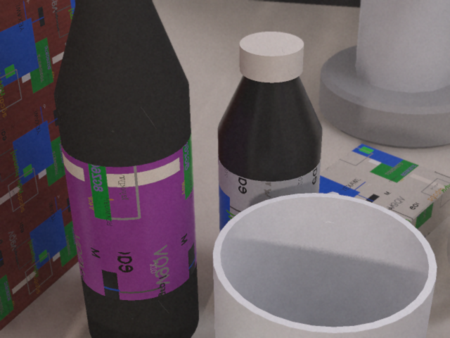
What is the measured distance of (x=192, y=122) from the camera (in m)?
0.59

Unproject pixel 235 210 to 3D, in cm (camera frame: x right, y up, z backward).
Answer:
(0.5, -2.1, -37.2)

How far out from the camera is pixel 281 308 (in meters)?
0.37

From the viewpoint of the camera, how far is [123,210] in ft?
1.08

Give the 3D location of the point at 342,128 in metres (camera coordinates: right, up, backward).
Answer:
(0.090, 0.031, -0.571)

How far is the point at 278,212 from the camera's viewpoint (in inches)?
13.37

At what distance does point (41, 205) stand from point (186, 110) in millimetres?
119

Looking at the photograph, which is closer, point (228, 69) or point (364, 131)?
point (364, 131)

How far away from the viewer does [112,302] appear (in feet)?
1.18

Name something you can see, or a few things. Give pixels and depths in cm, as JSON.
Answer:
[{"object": "mug", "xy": [321, 271], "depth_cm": 36.1}]

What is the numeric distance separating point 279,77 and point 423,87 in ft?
0.82

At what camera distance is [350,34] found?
752 mm

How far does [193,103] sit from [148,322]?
0.29 metres

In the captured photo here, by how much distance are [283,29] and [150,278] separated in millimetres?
468

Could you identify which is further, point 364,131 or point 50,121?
point 364,131

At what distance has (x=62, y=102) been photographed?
1.032ft

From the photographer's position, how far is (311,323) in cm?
38.0

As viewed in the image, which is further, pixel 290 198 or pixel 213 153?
pixel 213 153
